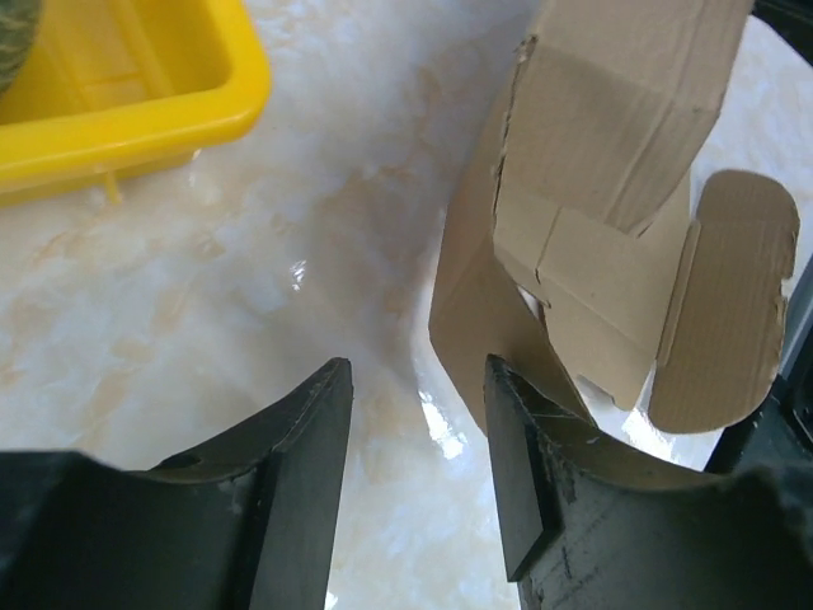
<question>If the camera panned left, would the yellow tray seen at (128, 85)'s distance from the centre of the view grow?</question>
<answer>no</answer>
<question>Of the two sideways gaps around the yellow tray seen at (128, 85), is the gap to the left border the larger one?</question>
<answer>no</answer>
